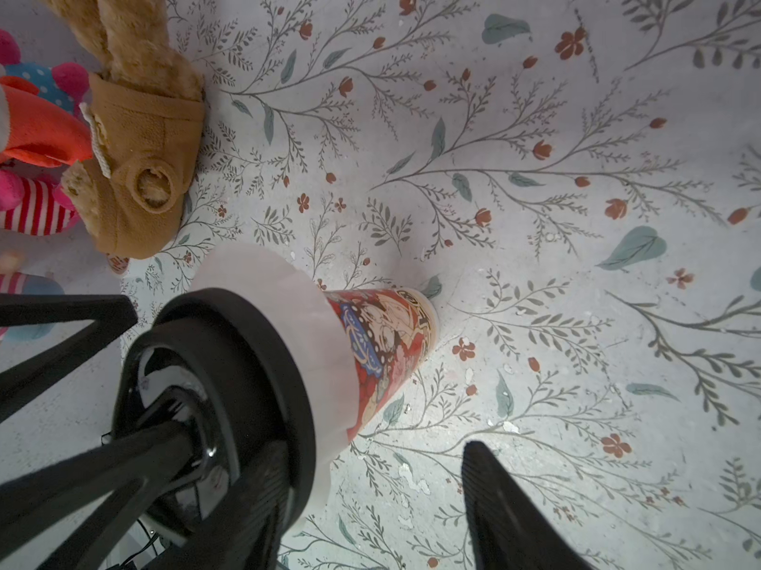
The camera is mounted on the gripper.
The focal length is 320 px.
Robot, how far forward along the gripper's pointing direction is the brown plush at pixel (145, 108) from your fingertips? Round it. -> 12 in
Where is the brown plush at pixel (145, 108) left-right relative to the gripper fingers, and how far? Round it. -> 9 in left
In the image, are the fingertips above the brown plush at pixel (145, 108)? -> no
